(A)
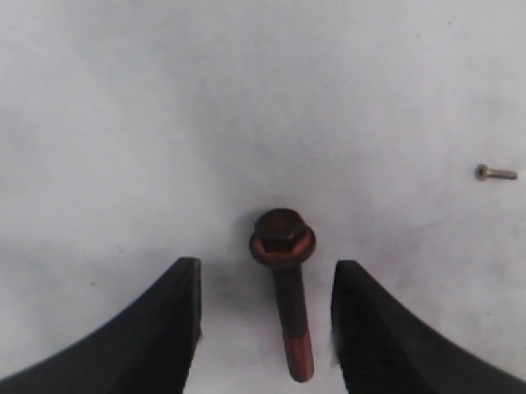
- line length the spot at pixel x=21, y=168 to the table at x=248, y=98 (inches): 2.7
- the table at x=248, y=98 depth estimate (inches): 4.8
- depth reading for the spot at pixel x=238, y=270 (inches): 5.8
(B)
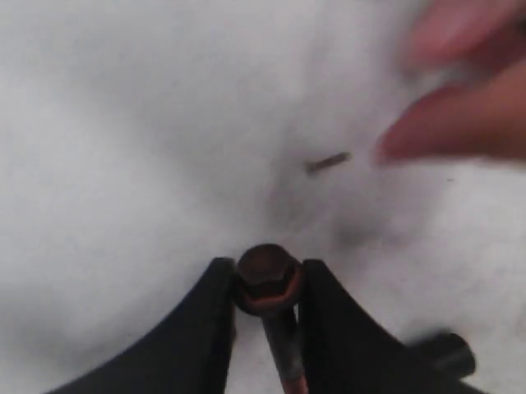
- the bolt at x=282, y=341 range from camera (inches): 4.2
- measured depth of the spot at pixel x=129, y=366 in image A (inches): 2.7
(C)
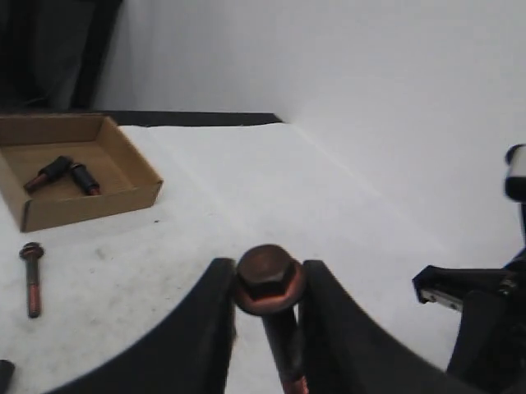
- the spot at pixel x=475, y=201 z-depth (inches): 26.3
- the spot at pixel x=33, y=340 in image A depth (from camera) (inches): 5.7
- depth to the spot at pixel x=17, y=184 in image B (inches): 4.5
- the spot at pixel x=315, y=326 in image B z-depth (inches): 3.7
